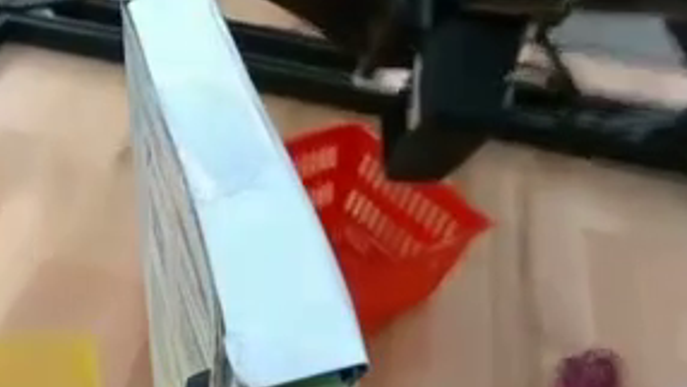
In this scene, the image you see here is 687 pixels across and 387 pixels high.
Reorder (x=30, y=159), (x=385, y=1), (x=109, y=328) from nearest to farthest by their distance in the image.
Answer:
1. (x=385, y=1)
2. (x=109, y=328)
3. (x=30, y=159)

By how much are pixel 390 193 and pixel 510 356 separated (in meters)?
0.12

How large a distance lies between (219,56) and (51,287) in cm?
34.0

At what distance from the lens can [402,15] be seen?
0.28 meters

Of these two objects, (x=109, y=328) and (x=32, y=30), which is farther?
(x=32, y=30)

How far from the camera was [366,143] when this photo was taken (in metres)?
0.48

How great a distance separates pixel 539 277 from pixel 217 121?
0.42 metres

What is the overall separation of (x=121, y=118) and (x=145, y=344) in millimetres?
220

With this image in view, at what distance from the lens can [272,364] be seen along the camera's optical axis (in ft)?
0.24

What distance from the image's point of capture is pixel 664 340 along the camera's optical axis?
46.3cm

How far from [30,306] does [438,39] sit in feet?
0.83

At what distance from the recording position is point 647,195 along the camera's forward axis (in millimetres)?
580

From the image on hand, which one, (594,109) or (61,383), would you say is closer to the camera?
(61,383)

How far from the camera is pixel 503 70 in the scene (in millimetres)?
279

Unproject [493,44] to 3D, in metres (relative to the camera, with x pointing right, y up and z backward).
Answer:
(0.048, 0.049, -0.281)

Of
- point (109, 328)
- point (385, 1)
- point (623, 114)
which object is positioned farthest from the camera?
point (623, 114)

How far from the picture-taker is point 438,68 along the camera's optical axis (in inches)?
10.71

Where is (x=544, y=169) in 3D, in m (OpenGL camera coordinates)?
(0.136, 0.015, -0.587)

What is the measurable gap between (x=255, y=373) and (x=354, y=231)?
0.41m

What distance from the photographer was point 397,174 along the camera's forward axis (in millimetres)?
306

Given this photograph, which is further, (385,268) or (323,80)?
(323,80)

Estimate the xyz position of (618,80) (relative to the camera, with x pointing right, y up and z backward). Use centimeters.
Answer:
(21.3, 8.7, -68.4)

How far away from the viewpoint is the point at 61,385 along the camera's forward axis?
299 mm
